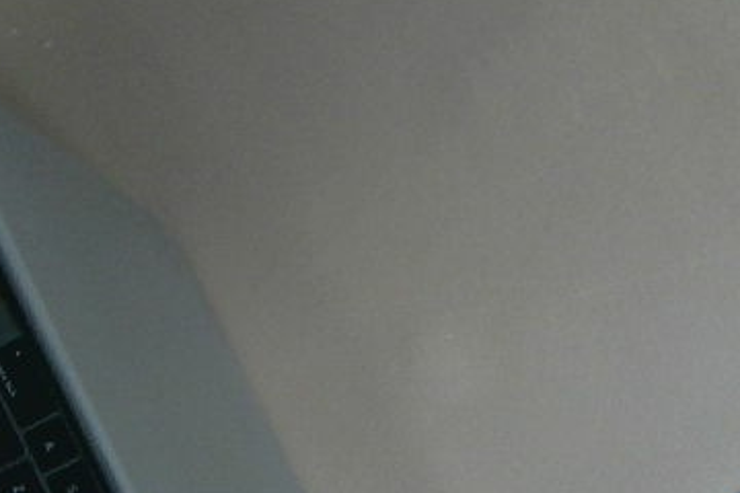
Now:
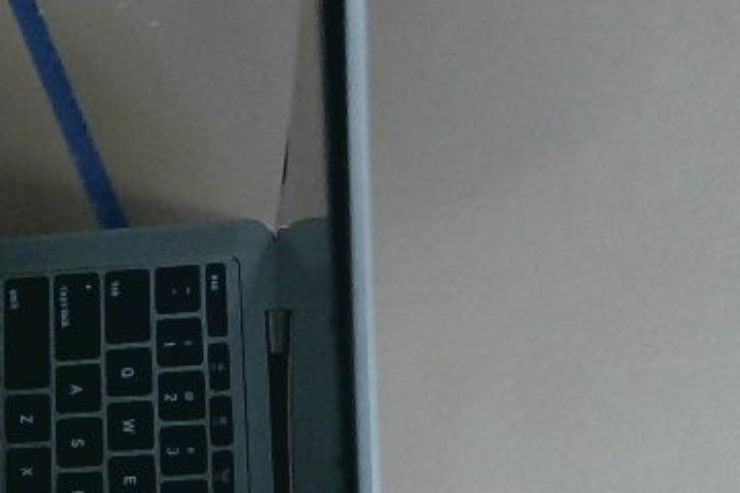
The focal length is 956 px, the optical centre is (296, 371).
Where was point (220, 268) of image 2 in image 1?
moved
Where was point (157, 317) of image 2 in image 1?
moved
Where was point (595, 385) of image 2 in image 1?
[531, 321]
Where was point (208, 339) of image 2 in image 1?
moved
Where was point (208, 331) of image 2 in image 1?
moved
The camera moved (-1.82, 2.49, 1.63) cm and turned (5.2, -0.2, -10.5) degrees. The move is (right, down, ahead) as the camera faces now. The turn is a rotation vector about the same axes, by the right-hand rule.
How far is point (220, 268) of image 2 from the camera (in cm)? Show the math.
In image 1: it moved, so can't triangulate
Depth ≈ 32.4 cm
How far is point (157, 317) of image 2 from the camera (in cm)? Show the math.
In image 1: it moved, so can't triangulate
Depth ≈ 32.4 cm
